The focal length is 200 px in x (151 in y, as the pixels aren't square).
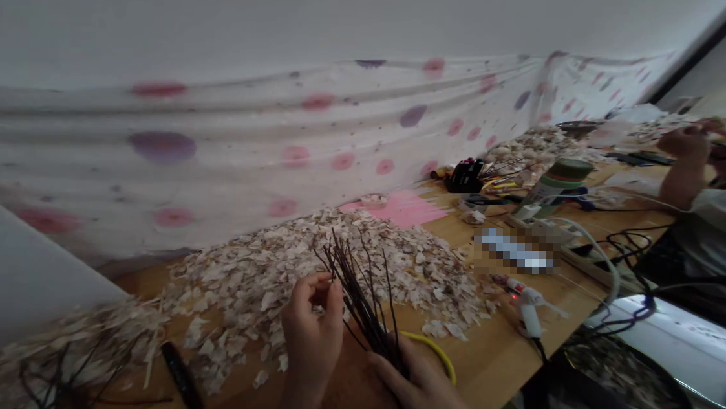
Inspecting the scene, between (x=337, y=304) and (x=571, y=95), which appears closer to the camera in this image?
(x=337, y=304)

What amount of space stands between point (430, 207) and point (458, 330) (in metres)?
0.443

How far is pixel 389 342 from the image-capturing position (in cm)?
26.5

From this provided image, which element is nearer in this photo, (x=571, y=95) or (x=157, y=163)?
(x=157, y=163)

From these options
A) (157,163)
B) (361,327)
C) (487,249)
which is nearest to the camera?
(361,327)

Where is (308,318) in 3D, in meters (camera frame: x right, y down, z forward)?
(-0.058, 0.157, 0.214)

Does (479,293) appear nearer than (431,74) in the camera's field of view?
Yes

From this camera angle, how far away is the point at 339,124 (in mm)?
490

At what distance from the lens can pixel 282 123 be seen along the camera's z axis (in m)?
0.414

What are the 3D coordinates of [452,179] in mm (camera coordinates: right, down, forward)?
(330, -125, 799)

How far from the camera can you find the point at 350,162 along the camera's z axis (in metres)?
0.600

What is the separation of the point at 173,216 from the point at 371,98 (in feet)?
1.981

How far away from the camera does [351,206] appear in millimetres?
706

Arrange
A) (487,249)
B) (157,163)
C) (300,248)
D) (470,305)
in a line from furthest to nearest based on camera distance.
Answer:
1. (487,249)
2. (300,248)
3. (470,305)
4. (157,163)

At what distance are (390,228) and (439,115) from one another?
1.647 feet

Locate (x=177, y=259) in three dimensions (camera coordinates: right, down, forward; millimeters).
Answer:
(-509, 199, 515)

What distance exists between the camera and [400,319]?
404mm

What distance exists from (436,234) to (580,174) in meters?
0.370

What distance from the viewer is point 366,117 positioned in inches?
20.68

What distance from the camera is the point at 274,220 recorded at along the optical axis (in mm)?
605

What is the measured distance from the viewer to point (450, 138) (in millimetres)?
802

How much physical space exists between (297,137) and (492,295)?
61.1 cm

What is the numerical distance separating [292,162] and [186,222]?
32.1 centimetres
